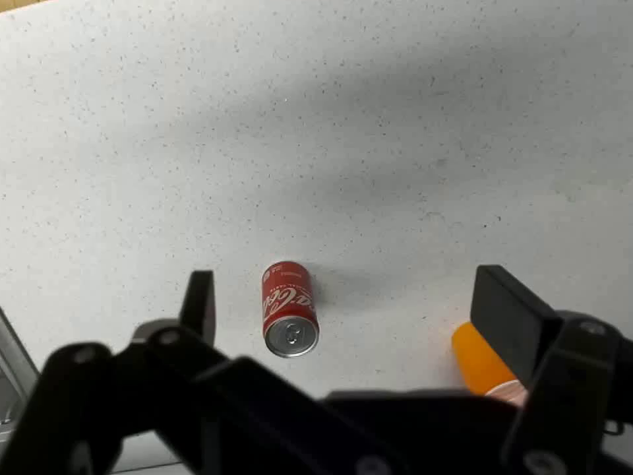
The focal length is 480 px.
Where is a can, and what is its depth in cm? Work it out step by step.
Position in the image: (289, 306)
Edge pixels: (262, 313), (313, 305)
Span in pixels = √((313 − 262)² + (313 − 305)²) = 52 px
True span ≈ 5.2 cm
Distance = focal length × true span / span in pixels = 480 × 5.2 / 52 = 48.0 cm
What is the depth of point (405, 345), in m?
0.619
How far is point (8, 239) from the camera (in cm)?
54.5
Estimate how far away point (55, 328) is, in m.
0.605
